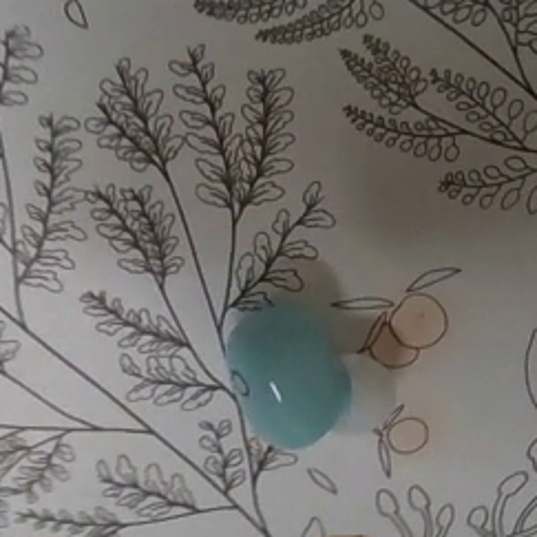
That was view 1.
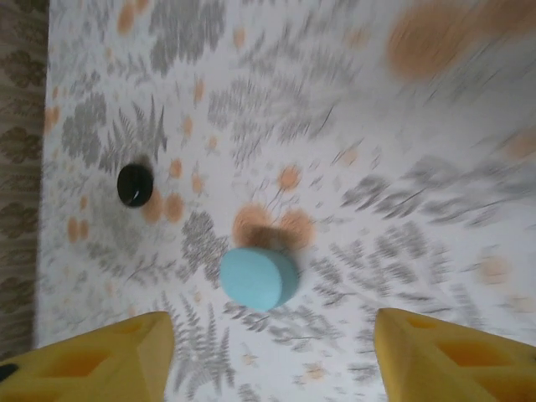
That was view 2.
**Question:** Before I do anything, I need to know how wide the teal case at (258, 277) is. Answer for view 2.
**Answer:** 1.7 in

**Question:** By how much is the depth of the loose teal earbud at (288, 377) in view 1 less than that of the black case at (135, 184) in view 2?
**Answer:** 8.6 in

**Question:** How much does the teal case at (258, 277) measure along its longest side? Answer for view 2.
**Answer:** 2.4 in

